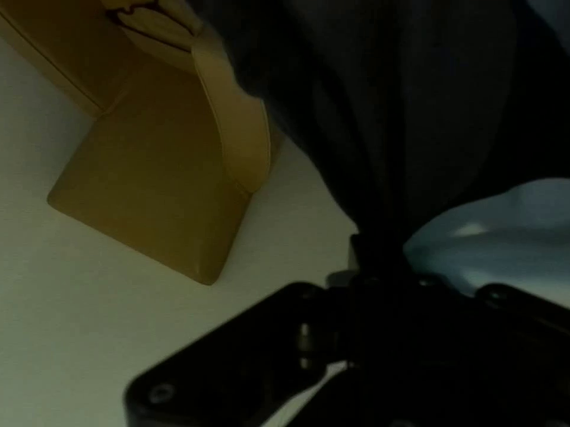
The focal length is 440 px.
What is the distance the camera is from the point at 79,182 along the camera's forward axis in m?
1.32

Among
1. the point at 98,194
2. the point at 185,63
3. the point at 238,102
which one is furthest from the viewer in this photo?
the point at 98,194

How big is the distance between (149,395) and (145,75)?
132.8 centimetres

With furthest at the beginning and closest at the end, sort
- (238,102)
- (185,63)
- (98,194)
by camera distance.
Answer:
(98,194) → (185,63) → (238,102)

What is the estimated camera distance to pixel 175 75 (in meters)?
1.27

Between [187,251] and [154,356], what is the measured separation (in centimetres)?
32.2

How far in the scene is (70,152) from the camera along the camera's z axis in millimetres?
1357

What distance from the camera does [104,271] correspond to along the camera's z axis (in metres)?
1.34

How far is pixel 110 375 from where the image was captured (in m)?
1.27

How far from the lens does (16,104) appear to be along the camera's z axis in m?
1.25

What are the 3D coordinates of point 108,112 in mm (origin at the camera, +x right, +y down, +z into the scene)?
(-521, -297, 1295)

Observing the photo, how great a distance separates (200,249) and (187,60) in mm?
525

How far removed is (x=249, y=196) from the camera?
1.34m

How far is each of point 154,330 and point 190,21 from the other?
2.801ft

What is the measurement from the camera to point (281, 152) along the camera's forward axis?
1425 mm

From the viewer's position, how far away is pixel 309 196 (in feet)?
4.49

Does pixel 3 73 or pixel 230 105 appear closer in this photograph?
pixel 230 105

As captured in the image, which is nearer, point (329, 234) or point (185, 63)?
point (185, 63)

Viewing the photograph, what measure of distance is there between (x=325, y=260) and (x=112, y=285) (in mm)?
650

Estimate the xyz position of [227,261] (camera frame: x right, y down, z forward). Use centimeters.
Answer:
(-17.5, 14.7, 132.0)

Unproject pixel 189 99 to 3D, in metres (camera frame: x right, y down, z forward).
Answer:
(-0.274, -0.328, 1.260)

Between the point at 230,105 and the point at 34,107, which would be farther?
the point at 34,107

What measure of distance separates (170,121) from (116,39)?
0.26 metres
